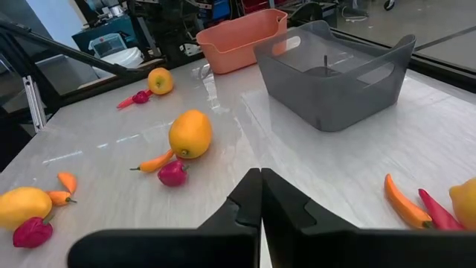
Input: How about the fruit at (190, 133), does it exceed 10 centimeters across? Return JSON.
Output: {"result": false}
